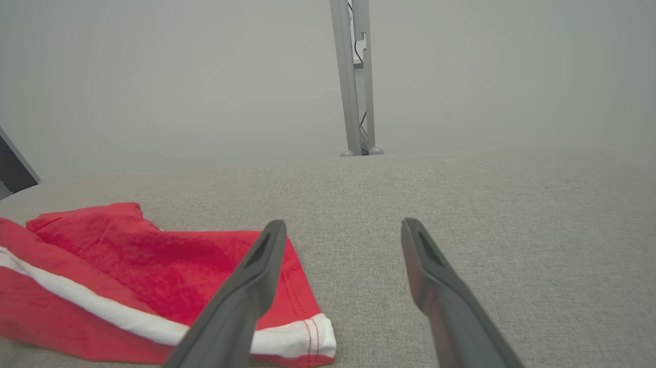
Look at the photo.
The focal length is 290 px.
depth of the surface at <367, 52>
It's about 24.9 inches away.

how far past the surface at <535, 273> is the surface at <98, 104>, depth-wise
That's about 21.2 inches.

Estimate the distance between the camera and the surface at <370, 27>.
Looks like 23.9 inches.

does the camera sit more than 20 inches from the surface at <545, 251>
No.

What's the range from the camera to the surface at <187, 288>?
It's 8.9 inches away.

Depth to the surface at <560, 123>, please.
The depth is 25.3 inches.

